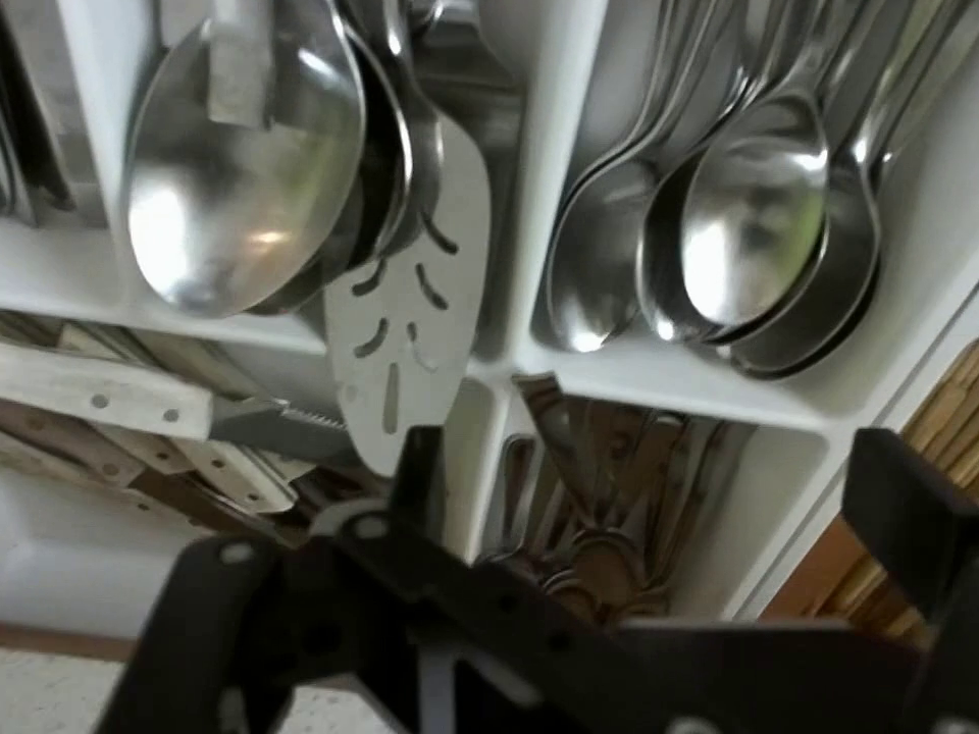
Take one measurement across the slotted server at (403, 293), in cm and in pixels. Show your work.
Actual size: about 4.7 cm
Edge pixels: (333, 280), (480, 308)
Size in pixels = sqrt((480 - 333)^2 + (308 - 280)^2) = 150 px
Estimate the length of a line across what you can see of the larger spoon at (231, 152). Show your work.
Actual size: about 5.8 cm
Edge pixels: (132, 137), (356, 172)
Size in pixels = sqrt((356 - 132)^2 + (172 - 137)^2) = 227 px
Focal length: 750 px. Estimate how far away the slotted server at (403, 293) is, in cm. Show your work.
Depth = focal length * actual size / size in pixels = 750 * 4.7 / 150 = 23.5 cm
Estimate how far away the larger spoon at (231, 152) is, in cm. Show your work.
Depth = focal length * actual size / size in pixels = 750 * 5.8 / 227 = 19.2 cm
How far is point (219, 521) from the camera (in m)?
0.347
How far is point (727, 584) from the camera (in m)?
0.326
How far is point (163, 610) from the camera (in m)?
0.095
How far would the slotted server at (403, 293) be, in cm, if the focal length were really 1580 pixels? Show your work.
Depth = focal length * actual size / size in pixels = 1580 * 4.7 / 150 = 49.5 cm
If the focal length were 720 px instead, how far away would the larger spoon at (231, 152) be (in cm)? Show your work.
Depth = focal length * actual size / size in pixels = 720 * 5.8 / 227 = 18.4 cm
